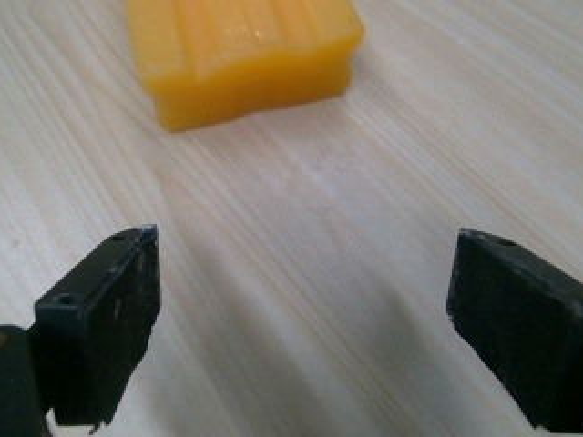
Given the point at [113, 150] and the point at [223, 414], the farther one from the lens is the point at [113, 150].
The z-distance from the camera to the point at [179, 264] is 125 mm.
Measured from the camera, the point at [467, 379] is 115 mm away.
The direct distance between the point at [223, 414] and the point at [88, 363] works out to 60 mm.
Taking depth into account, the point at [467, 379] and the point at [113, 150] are 136 mm apart.
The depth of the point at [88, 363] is 61 mm.
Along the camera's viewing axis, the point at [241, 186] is 134 mm out.
